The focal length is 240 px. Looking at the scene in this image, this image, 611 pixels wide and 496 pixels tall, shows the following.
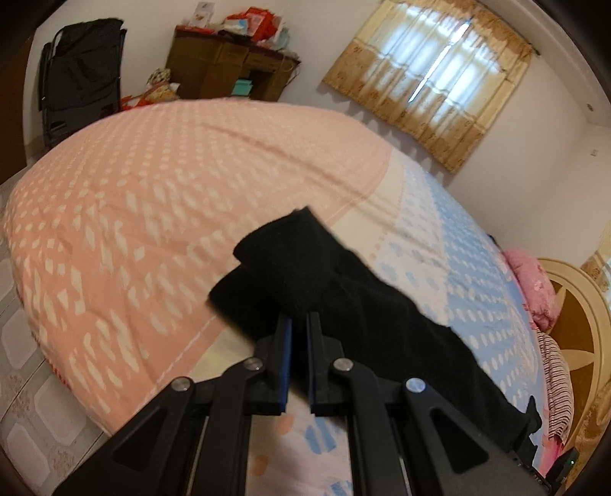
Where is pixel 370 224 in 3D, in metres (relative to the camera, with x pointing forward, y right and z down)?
(0.341, 0.111, -0.055)

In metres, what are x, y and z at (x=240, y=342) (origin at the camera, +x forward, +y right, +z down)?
(0.135, -0.035, 0.050)

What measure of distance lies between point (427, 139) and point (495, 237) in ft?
4.093

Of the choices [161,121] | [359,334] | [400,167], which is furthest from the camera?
[400,167]

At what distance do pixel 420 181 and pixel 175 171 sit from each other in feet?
3.152

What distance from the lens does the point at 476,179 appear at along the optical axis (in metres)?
1.666

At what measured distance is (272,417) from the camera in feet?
0.381

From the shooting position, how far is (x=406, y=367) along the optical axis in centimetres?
15.5

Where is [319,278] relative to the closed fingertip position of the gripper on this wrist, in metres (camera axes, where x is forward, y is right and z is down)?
(0.025, 0.015, -0.023)

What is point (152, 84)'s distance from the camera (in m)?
1.110

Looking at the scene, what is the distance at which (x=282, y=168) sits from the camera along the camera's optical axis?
0.302 metres

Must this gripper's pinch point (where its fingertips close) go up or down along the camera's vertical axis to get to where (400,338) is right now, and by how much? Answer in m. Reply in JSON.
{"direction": "down", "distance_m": 0.026}

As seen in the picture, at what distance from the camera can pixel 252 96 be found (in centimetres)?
177.7

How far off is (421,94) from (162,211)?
7.511 ft

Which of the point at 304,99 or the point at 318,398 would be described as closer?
the point at 318,398

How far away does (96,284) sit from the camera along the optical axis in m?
0.105

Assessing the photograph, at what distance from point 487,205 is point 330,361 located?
2.569m

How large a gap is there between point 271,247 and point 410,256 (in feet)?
0.925

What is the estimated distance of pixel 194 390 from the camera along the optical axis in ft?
0.203

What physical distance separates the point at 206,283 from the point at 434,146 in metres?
2.268

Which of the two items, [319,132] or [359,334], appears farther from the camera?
[319,132]

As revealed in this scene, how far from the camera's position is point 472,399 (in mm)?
160

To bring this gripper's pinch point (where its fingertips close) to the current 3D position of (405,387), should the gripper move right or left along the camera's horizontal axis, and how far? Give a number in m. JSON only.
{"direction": "right", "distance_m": 0.034}

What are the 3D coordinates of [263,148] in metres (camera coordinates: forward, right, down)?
(0.311, -0.050, -0.163)

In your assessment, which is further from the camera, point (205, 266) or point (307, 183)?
point (307, 183)

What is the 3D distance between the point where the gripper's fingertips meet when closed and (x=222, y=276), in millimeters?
63

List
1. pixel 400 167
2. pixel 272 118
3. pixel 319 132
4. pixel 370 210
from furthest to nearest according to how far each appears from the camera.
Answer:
pixel 400 167 > pixel 319 132 > pixel 272 118 > pixel 370 210
